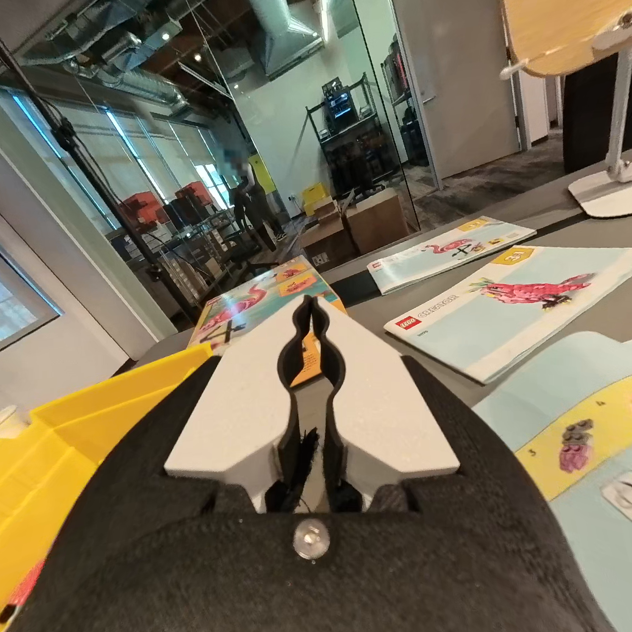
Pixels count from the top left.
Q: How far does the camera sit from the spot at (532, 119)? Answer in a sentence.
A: Along the camera's viewing axis, the spot at (532, 119) is 340.0cm out.
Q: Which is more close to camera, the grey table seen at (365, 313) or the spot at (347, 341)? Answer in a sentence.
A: Between the grey table seen at (365, 313) and the spot at (347, 341), the lens is nearest to the spot at (347, 341).
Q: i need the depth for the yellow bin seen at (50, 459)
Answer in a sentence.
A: Relative to the camera, the yellow bin seen at (50, 459) sits at a depth of 28.2cm.
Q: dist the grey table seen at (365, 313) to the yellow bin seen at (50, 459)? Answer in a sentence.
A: The straight-line distance between the grey table seen at (365, 313) and the yellow bin seen at (50, 459) is 36.0cm.
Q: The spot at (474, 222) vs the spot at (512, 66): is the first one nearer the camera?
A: No
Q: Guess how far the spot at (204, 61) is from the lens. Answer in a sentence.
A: In camera coordinates, the spot at (204, 61) has a depth of 499.8cm.
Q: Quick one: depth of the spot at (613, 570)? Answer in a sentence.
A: Relative to the camera, the spot at (613, 570) sits at a depth of 11.7cm.
